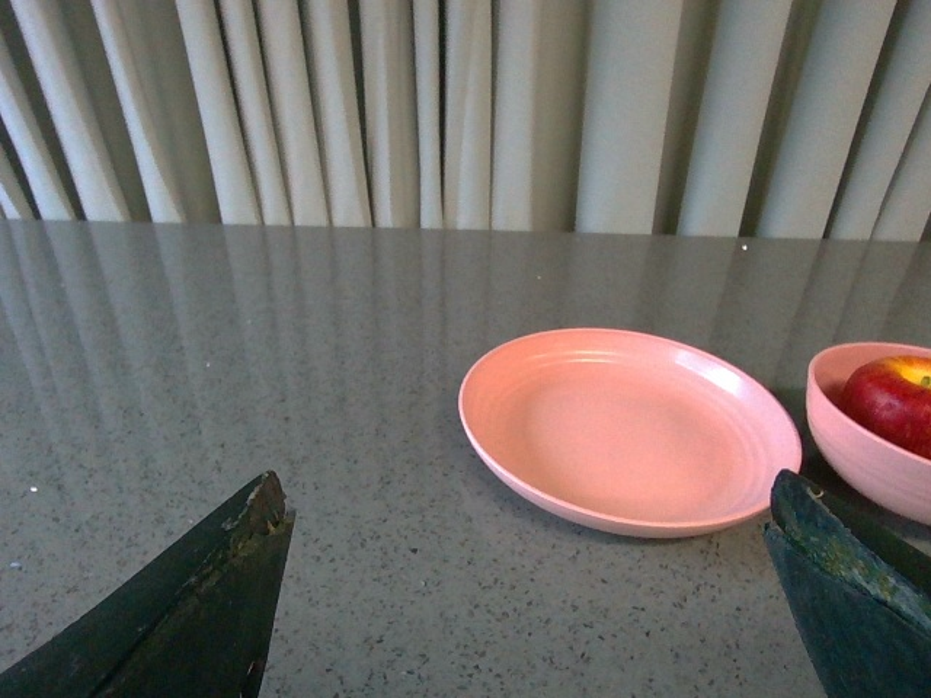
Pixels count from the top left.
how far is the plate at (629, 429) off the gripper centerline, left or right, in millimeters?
95mm right
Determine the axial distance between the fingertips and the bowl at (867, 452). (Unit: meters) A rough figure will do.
0.14m
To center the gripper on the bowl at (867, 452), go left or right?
Right
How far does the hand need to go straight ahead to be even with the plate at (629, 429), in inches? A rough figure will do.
9in
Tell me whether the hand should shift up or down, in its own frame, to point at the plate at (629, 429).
Down
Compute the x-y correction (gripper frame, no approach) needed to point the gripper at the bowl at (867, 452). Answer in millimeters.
189mm right and 113mm down
